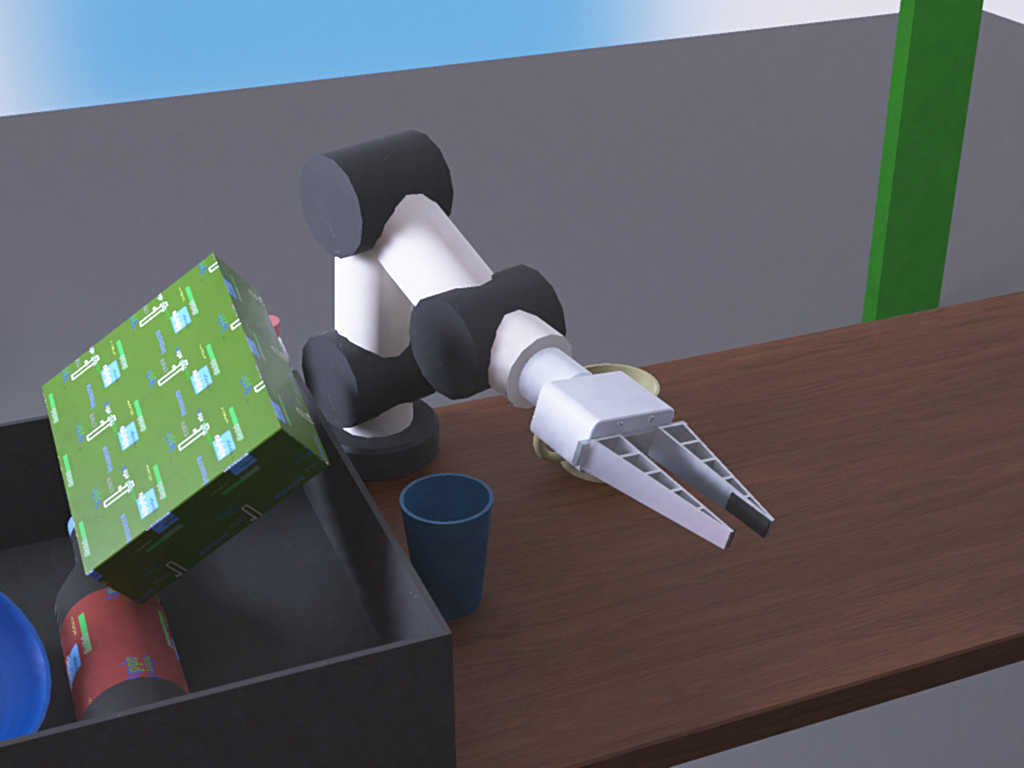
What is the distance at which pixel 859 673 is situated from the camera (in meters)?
1.082

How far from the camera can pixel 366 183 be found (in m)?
1.180

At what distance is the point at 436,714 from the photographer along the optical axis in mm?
960

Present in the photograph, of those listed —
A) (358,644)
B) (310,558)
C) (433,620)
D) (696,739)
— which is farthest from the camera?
(310,558)

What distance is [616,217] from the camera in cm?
442.7

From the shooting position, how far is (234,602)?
3.801 ft

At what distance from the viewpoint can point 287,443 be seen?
0.985m

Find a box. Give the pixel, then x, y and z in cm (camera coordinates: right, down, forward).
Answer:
(179, 431), at (-23.6, 3.4, 102.3)

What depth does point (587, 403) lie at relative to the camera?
108.5cm

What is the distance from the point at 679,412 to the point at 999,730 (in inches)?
50.04

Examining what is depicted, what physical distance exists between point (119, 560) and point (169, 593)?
0.579 feet

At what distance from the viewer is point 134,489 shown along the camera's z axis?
101.6 cm

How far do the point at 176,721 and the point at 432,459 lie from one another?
503 millimetres

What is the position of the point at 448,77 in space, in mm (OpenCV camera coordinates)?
(-254, -1228, 5775)

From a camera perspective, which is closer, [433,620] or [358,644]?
[433,620]

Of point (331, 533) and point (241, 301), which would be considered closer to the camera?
point (241, 301)

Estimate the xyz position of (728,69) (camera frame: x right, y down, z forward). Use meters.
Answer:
(0.879, -1.277, 5.855)

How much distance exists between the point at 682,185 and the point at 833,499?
3469 mm
